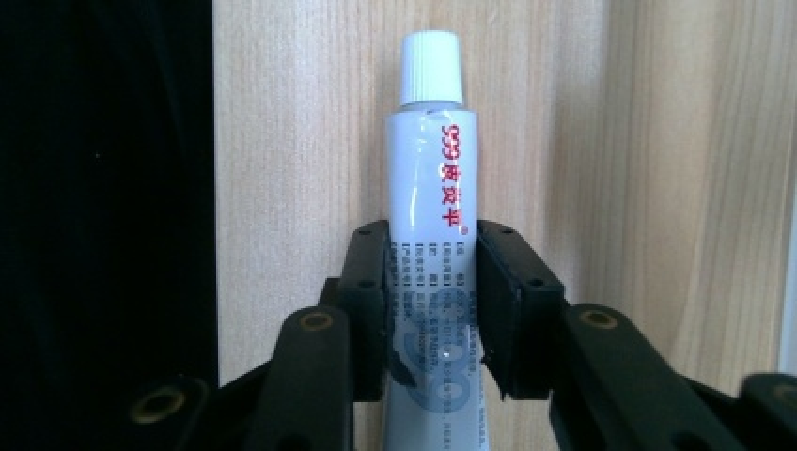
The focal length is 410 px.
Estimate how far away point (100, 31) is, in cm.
10.9
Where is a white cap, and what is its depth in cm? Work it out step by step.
Position in the image: (431, 64)
Edge pixels: (431, 31), (431, 100)
Apparent span = 100 − 31 = 69 px
Physical span ≈ 1.4 cm
Depth = focal length × physical span ÷ apparent span = 410 × 1.4 ÷ 69 = 8.3 cm
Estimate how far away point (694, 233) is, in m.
0.110
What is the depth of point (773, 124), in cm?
10.7
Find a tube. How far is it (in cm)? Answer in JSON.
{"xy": [431, 217], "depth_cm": 8.1}
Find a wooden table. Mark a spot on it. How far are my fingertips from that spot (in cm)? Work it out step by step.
Where the fingertips would meet: pixel (430, 249), depth ≈ 11.2 cm
Wooden table: pixel (564, 141), depth ≈ 10.8 cm
Ahead = object depth − fingertip depth = 10.8 − 11.2 = -0.4 cm
Right of the fingertips ≈ 3.6 cm
Down from the fingertips ≈ -2.9 cm
Distance = √(ahead² + right² + down²) = √((-0.4)² + 3.6² + (-2.9)²) = 4.6 cm
